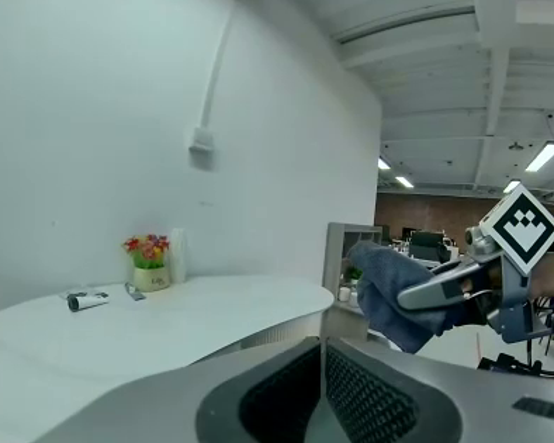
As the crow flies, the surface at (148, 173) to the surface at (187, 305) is 51.2 centimetres.
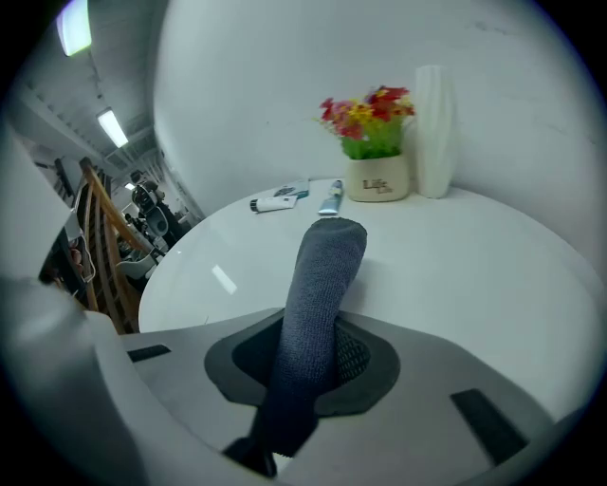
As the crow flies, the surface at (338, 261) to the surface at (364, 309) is 6.8 centimetres.
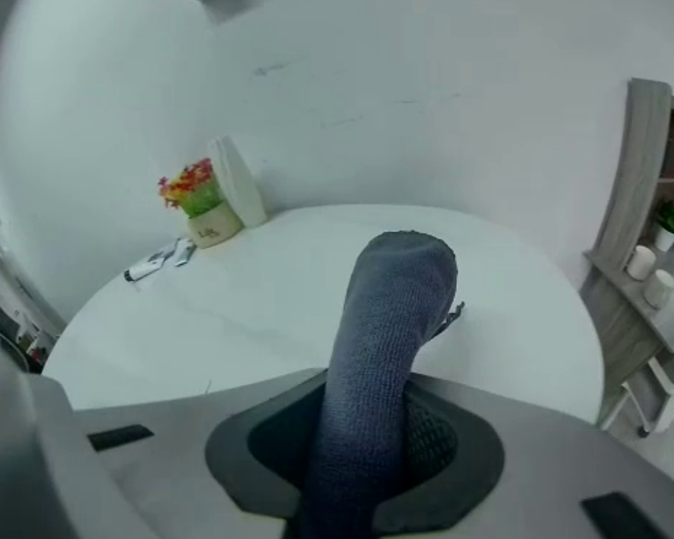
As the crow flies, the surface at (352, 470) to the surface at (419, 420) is 3.2 centimetres.
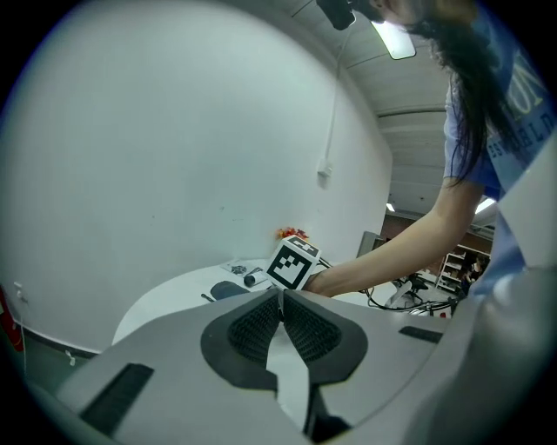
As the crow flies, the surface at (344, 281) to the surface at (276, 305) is 13.5 centimetres.
